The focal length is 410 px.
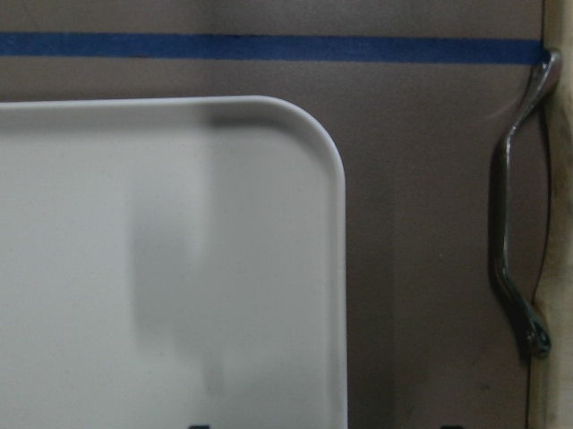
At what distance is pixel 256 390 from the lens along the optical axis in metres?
0.17

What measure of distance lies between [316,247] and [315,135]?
46 mm

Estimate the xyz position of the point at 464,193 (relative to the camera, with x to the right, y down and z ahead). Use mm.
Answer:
(72, -8, 168)

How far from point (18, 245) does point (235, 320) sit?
9.8cm

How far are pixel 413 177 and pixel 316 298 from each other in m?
0.06

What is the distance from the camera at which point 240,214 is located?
0.17 metres

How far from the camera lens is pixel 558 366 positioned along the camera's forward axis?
0.511 ft

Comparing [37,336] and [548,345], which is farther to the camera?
[37,336]

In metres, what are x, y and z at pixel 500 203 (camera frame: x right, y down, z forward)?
(0.086, -0.004, 0.168)

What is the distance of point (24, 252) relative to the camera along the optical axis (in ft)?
0.58

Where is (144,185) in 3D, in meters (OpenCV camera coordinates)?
(-0.060, -0.012, 0.173)

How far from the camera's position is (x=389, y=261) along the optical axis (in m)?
0.17

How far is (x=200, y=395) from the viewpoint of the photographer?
17.6 centimetres

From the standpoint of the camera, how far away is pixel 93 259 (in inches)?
6.89

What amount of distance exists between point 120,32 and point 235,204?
0.280 ft

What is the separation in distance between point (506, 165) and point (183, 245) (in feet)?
0.45

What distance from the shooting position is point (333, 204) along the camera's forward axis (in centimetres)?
17.0

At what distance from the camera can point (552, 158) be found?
0.532ft

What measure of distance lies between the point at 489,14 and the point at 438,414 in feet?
0.54
